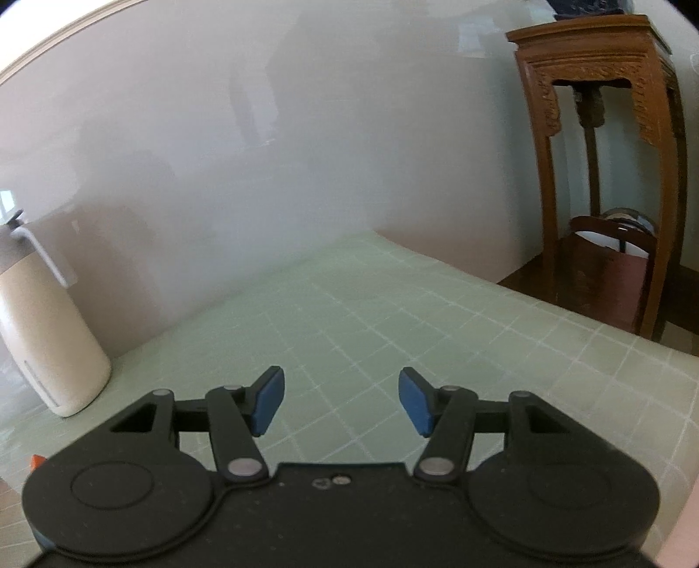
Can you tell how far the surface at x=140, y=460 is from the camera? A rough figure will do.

5 cm.

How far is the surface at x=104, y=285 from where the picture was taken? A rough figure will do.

39 cm.

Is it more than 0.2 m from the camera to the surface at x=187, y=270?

Yes.

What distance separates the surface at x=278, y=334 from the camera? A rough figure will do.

34 cm.

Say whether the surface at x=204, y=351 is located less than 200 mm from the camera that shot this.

No.

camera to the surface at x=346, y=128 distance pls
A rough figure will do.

48 cm.

